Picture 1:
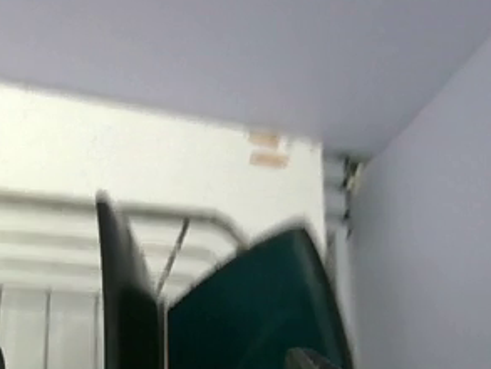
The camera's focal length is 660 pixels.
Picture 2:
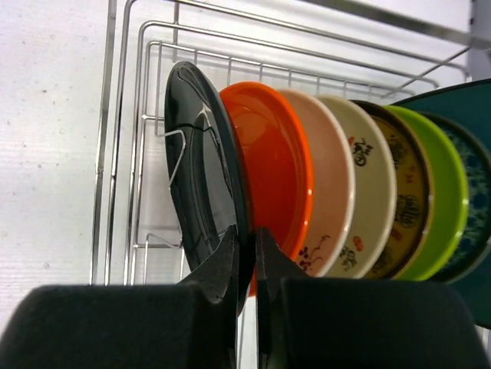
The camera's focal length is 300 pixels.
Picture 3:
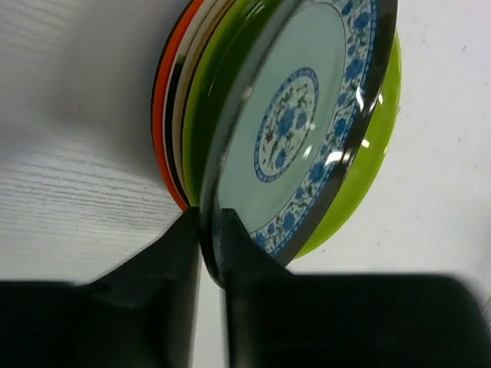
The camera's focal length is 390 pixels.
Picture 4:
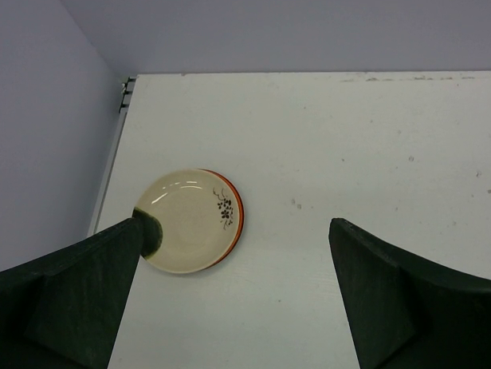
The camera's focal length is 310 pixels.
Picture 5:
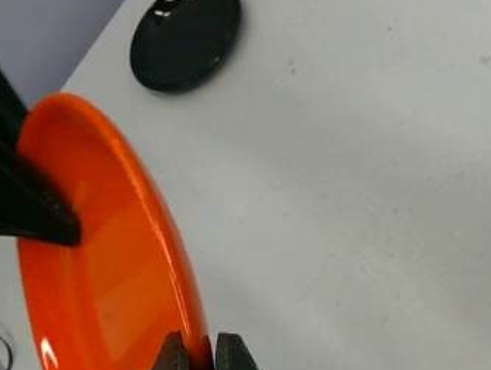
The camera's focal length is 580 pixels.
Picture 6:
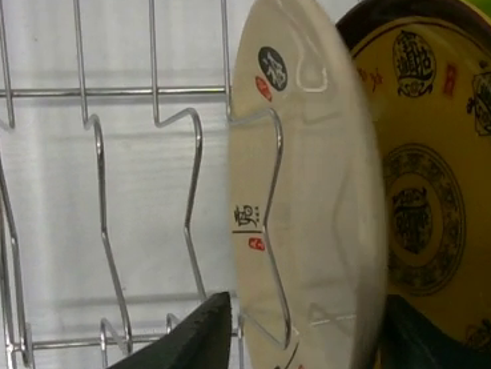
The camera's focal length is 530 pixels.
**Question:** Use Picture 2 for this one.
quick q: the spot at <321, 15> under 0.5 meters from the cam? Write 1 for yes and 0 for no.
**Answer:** 1

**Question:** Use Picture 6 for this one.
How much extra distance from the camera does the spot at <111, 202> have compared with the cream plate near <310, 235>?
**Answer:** approximately 0.099 meters

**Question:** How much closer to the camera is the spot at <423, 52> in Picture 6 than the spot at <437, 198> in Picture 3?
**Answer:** 0.263 meters

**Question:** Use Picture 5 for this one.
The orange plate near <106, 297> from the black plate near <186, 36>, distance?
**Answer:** approximately 0.512 meters

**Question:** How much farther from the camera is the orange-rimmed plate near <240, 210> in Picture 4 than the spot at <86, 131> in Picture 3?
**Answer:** 0.259 meters

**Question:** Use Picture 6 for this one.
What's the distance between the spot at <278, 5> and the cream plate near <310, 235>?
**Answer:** approximately 0.069 meters

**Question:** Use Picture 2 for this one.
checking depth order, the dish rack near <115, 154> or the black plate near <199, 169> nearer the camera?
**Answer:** the black plate

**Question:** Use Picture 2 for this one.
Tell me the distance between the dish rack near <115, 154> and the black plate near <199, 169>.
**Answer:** approximately 0.107 meters

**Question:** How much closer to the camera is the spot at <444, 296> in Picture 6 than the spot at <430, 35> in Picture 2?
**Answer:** 0.073 meters

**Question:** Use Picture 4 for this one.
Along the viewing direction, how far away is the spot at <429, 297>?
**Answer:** approximately 0.067 meters

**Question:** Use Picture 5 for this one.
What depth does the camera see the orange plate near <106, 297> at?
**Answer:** approximately 0.214 meters

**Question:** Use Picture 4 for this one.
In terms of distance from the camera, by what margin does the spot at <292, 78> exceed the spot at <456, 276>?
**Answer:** approximately 0.453 meters

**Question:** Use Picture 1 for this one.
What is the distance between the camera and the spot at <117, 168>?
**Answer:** approximately 0.479 meters

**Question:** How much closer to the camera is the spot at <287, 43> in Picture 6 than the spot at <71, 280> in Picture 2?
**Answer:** 0.099 meters

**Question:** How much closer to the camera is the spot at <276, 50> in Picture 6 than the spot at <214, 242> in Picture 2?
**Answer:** 0.030 meters

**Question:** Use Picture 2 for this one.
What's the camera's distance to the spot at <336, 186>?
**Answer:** approximately 0.176 meters

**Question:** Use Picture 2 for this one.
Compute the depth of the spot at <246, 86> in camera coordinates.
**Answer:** approximately 0.200 meters

